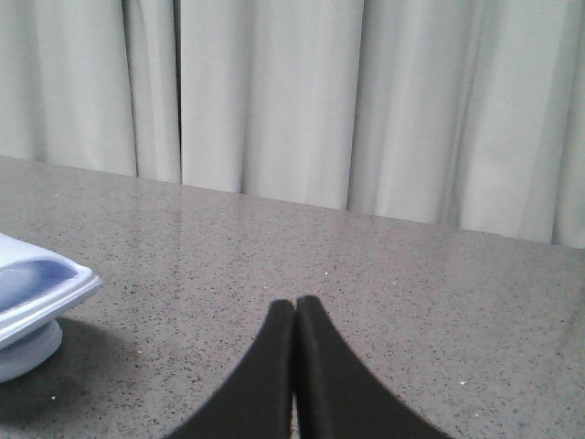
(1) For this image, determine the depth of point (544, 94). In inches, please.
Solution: It's roughly 23 in from the lens.
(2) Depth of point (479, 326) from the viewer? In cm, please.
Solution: Maybe 42 cm.
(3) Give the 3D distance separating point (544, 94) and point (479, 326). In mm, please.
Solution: They're about 341 mm apart.
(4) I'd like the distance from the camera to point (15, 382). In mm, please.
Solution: 304 mm from the camera.
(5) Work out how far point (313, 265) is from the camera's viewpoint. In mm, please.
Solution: The depth is 501 mm.
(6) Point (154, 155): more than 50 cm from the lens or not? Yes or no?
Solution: Yes.
